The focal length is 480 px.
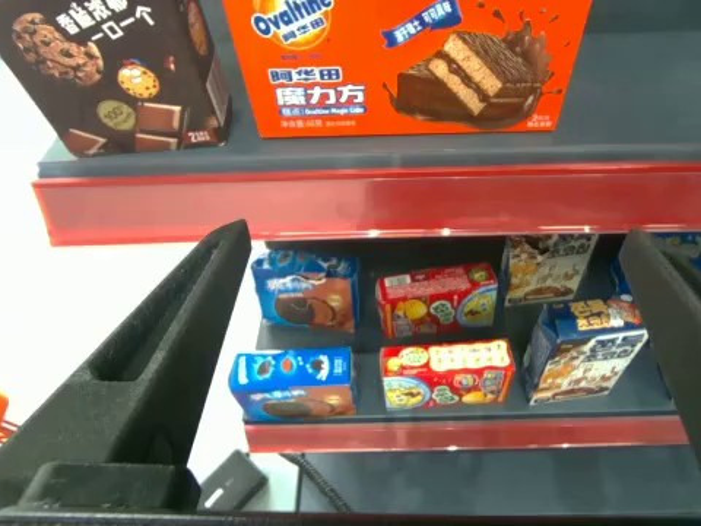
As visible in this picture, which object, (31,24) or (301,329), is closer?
(31,24)

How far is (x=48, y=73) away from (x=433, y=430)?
46.1cm

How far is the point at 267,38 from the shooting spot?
19.9cm

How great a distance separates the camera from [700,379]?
0.085 m

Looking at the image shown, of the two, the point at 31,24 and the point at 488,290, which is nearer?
the point at 31,24

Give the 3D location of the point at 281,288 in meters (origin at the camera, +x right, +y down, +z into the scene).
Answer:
(-0.075, 0.029, 0.546)

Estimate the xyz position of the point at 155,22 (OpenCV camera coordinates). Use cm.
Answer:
(-7.5, -9.4, 19.5)

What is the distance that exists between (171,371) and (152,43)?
0.165 meters

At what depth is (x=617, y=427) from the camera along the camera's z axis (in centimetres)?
51.0

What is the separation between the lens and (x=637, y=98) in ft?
0.892

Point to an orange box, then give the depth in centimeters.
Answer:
(397,66), 20.6 centimeters

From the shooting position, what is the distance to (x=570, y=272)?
20.36 inches

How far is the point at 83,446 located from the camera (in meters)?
0.070

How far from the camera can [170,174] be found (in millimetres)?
247

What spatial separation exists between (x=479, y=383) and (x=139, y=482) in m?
0.471

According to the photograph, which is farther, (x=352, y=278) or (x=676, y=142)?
(x=352, y=278)

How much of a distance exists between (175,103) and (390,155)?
0.330 ft

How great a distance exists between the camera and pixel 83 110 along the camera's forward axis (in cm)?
22.6
